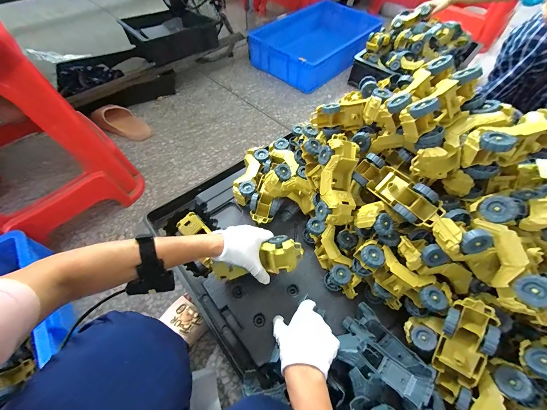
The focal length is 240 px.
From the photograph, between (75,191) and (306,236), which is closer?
(306,236)

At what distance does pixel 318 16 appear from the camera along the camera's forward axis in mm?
1321

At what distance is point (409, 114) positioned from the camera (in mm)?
371

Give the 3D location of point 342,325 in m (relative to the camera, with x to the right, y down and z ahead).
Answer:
(0.134, 0.233, 0.464)

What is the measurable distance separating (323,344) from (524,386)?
0.878 ft

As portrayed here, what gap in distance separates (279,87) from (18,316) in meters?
1.14

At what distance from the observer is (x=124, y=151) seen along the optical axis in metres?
0.89

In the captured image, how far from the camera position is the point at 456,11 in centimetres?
126.9

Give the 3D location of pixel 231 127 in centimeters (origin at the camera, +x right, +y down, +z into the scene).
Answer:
(-16.9, -31.1, 95.6)

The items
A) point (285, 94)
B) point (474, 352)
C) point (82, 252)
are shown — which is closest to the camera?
point (82, 252)

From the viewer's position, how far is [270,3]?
1.49m

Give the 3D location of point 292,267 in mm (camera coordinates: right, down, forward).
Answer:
(34, 116, 444)

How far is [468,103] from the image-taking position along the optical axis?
40.1cm

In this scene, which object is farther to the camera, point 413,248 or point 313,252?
point 313,252

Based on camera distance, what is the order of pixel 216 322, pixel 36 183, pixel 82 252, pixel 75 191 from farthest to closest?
pixel 36 183
pixel 75 191
pixel 216 322
pixel 82 252

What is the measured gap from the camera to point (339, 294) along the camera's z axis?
49.5 cm

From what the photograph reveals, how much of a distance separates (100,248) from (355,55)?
1190 mm

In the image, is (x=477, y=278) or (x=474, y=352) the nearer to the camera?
(x=474, y=352)

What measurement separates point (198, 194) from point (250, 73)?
81.5 cm

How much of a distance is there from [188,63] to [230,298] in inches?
42.50

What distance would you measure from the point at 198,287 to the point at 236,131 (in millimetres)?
627

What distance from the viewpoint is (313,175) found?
53.2 cm

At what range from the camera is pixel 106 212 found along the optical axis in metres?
0.75
